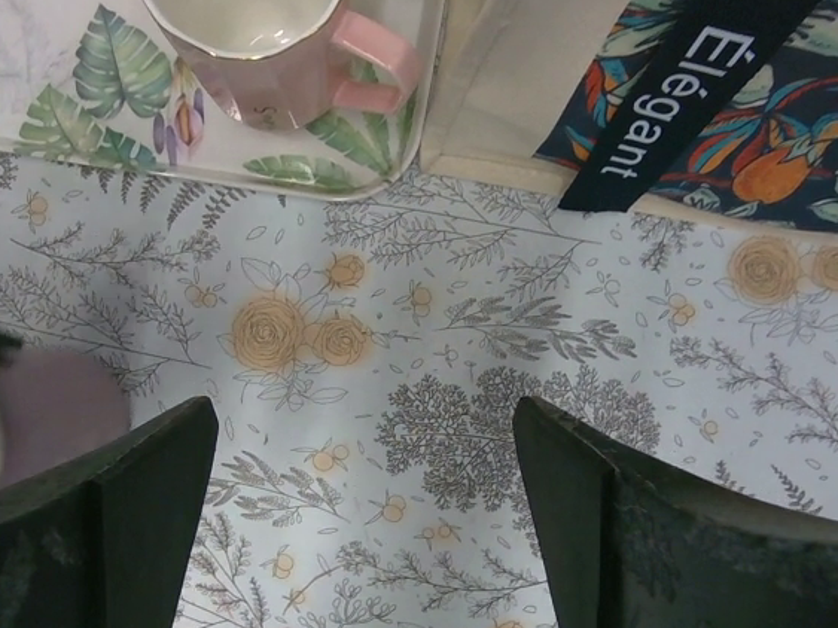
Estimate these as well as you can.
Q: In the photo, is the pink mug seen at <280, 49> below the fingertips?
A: no
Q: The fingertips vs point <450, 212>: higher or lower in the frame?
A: lower
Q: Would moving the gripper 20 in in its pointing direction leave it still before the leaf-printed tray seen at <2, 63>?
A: no
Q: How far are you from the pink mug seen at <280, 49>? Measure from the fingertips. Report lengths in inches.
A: 5.7 in
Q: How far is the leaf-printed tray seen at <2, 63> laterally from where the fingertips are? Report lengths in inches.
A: 8.2 in left
